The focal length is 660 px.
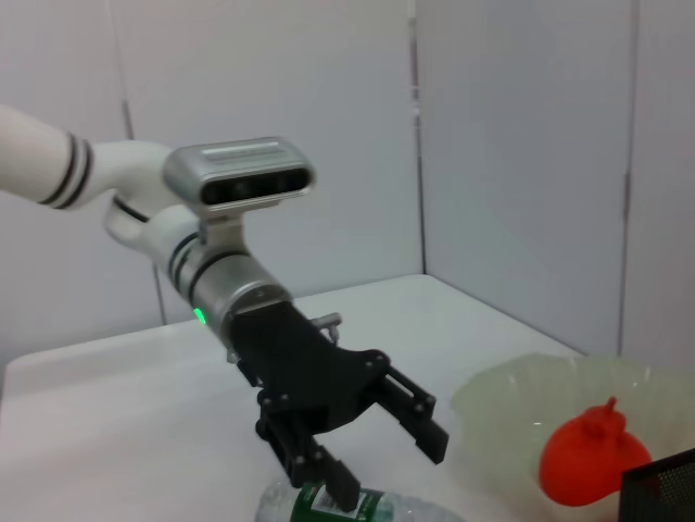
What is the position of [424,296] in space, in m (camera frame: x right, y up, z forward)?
(0.100, -0.049, 0.948)

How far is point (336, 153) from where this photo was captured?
0.945 metres

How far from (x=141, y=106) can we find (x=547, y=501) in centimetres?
65.7

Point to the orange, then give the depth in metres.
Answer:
[592,456], 0.471 metres

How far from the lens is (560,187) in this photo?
0.723 m

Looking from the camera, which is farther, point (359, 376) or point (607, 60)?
point (607, 60)

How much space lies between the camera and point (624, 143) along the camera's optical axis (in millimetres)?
630

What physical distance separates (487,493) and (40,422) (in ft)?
1.476

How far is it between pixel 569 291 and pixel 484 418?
246mm

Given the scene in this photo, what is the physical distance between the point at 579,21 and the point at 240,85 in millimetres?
431

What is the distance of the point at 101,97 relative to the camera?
80.7cm

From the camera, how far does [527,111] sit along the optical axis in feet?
2.461

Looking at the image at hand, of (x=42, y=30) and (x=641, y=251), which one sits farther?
(x=42, y=30)

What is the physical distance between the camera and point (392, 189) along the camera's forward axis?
0.993m

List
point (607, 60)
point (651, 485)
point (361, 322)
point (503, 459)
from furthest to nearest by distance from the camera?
point (361, 322) > point (607, 60) > point (503, 459) > point (651, 485)

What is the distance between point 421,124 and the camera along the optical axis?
3.182ft

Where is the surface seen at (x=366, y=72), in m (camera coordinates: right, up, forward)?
(0.017, 0.268, 0.931)

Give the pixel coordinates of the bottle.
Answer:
(358, 509)

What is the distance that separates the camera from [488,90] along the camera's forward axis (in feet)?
2.646
